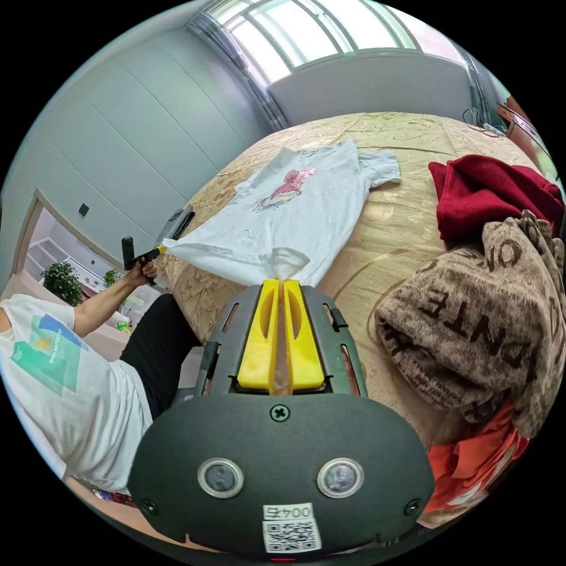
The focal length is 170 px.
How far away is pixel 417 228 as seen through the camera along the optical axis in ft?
0.875

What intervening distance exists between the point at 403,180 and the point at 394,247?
9.75 inches

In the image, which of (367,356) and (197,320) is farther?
(197,320)

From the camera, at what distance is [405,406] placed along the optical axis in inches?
6.18

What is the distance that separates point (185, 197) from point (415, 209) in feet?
6.518

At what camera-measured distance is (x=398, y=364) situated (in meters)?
0.174

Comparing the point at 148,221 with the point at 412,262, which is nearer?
the point at 412,262

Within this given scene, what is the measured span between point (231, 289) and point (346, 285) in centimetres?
27.0

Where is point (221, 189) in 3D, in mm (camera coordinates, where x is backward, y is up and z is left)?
(-915, 590, 384)

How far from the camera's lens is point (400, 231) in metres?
0.284

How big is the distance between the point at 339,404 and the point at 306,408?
1.2 centimetres

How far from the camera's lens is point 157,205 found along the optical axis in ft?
4.346

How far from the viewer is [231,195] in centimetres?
76.7

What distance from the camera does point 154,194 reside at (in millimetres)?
1259

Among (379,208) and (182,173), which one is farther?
(182,173)

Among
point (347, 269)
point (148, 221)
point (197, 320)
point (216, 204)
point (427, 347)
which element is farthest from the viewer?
point (148, 221)

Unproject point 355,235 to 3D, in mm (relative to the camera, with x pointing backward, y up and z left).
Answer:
(-332, 103, -156)

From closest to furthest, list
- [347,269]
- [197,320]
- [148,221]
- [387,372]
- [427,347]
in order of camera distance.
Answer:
[427,347] < [387,372] < [347,269] < [197,320] < [148,221]

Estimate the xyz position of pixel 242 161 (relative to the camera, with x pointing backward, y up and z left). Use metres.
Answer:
(-1.093, 0.959, 0.323)

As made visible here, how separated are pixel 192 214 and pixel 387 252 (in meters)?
1.057

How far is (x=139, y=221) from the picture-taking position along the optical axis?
4.129 ft

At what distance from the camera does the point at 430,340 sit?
0.142 meters

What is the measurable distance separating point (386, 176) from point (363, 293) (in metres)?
0.367
